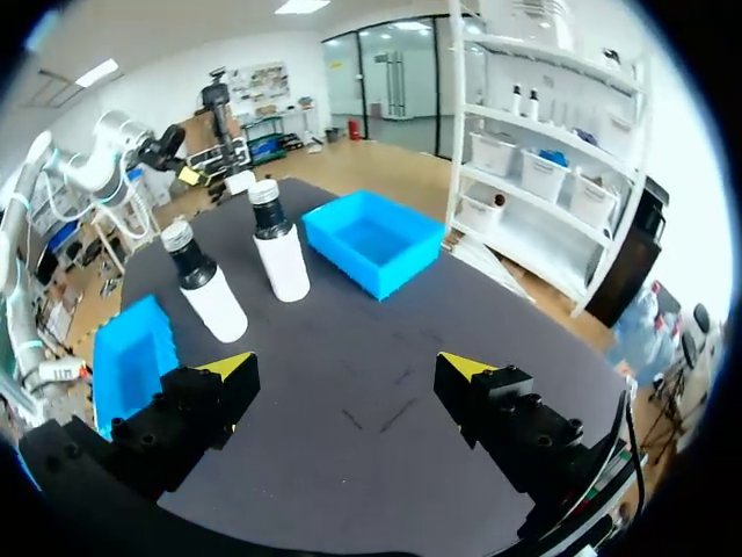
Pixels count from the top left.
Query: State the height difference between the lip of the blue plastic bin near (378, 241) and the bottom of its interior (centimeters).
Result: 6.9 cm.
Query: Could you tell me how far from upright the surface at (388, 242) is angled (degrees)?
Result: 87°.
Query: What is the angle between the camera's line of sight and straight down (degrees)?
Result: 46°.
